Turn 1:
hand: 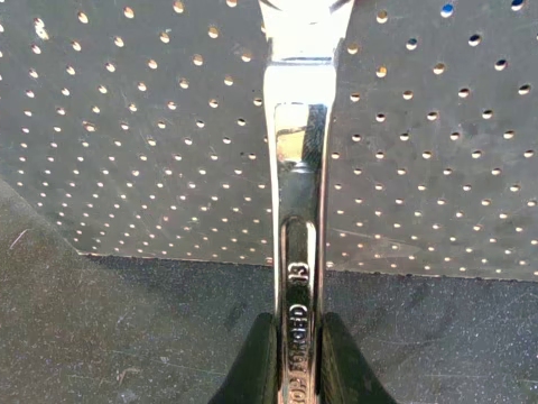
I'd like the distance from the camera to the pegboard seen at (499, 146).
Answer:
187 millimeters
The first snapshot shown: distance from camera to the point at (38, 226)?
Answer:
433 millimeters
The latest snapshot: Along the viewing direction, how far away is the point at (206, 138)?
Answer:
231 millimeters
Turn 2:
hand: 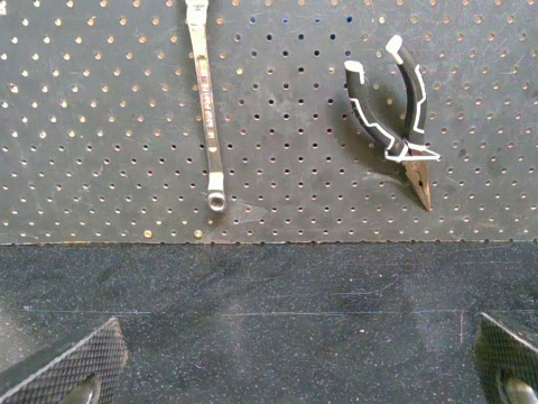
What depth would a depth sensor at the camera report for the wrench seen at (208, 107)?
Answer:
322 millimeters
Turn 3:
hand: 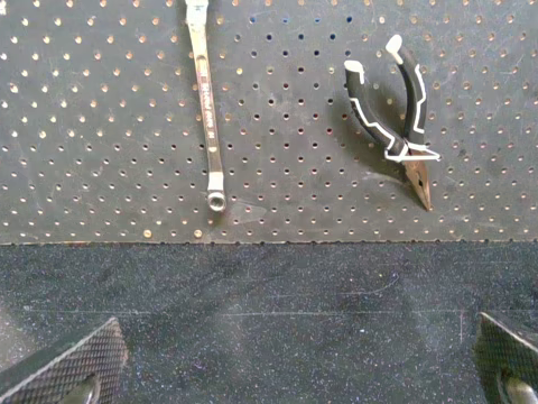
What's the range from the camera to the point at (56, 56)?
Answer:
315 millimeters
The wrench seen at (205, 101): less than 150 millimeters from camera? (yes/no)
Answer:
no
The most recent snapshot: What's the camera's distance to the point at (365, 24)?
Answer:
287 millimeters
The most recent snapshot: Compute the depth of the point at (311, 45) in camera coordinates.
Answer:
297 millimeters
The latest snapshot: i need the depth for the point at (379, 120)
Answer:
299 millimeters
